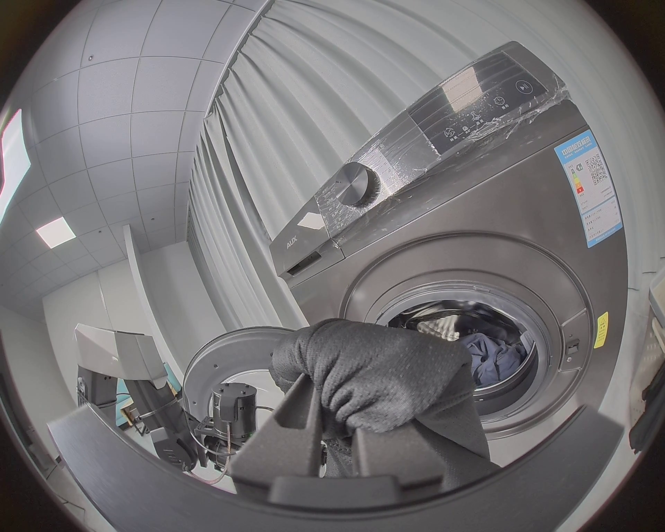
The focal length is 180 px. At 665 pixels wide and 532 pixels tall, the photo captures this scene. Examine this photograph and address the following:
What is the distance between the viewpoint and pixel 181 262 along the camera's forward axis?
3.191m

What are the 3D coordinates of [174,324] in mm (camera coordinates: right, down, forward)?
(-3036, 1117, 2637)

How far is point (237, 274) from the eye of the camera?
159.0 cm

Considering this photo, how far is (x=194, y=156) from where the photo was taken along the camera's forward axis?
68.34 inches

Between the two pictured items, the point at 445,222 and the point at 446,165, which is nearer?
the point at 446,165

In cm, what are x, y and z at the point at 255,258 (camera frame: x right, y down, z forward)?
(-59.5, -5.6, 131.2)

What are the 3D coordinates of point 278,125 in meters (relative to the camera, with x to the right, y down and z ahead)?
(-0.351, -0.894, 0.949)

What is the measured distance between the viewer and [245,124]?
3.636ft

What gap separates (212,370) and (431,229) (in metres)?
0.466

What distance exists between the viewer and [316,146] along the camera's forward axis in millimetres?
846

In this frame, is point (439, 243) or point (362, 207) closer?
point (439, 243)

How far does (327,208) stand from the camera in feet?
0.922

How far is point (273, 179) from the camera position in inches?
42.91

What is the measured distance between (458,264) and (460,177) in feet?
0.338

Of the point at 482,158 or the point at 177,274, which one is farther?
the point at 177,274

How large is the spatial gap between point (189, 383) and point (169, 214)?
12.271 feet

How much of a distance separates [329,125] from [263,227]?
0.865 meters

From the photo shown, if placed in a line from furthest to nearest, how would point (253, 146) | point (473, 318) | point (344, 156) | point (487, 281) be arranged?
point (253, 146) → point (344, 156) → point (473, 318) → point (487, 281)

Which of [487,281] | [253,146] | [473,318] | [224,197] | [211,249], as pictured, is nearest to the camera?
[487,281]

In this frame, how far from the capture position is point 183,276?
3105 mm

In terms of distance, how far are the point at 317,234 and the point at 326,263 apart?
0.054 metres

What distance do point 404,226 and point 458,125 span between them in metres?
0.133

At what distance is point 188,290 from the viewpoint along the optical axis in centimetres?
305.8
